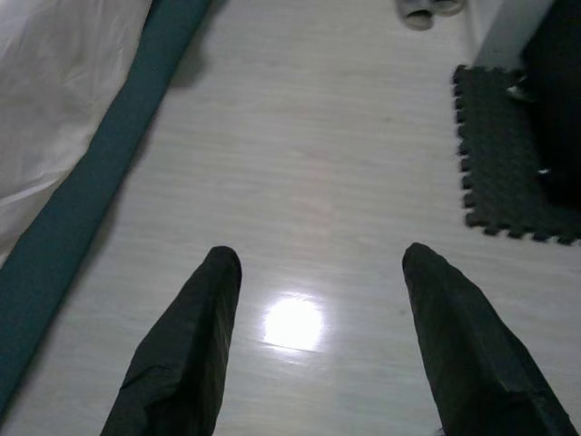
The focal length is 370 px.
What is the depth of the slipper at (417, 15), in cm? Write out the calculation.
Real span ~ 11.7 cm
Opposite edges: (398, 15), (432, 15)
Span in the image = 432 - 398 = 34 px
Distance from the camera = focal length * real span / span in the image = 370 * 11.7 / 34 = 127.3 cm
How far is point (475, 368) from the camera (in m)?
0.067
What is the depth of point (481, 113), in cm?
95.4
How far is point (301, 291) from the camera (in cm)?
74.4
